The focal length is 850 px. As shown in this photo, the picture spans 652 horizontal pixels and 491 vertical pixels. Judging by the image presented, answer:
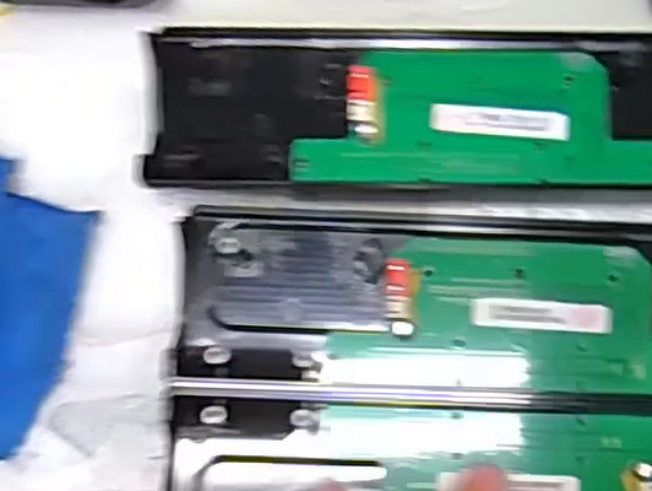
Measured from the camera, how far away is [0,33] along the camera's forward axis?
35.5cm

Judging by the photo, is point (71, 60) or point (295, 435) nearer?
point (295, 435)

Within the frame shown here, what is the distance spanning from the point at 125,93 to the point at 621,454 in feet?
0.746

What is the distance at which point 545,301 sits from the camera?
30.0 cm

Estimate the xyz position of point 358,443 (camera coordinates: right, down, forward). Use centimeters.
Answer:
(1.2, 7.1, 29.8)

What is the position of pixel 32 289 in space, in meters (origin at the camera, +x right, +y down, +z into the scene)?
(-0.106, 0.017, 0.325)

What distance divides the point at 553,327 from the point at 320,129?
0.376 feet

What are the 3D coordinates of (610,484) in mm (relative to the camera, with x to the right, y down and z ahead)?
(101, 85, 285)

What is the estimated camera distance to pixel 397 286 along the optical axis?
11.88 inches

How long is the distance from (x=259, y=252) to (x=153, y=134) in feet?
0.197

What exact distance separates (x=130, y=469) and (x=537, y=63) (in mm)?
214

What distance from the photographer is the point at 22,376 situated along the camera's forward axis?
317 mm

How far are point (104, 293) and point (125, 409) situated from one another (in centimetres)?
4.4

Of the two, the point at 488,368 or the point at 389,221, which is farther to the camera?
the point at 389,221

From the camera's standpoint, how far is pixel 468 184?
0.329 meters

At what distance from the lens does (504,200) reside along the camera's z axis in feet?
1.073

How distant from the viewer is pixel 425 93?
325 mm

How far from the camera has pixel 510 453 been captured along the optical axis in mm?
292

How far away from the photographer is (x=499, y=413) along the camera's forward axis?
29.6 cm

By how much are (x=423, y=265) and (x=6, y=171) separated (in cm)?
16.1

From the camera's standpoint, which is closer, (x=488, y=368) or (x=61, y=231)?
(x=488, y=368)
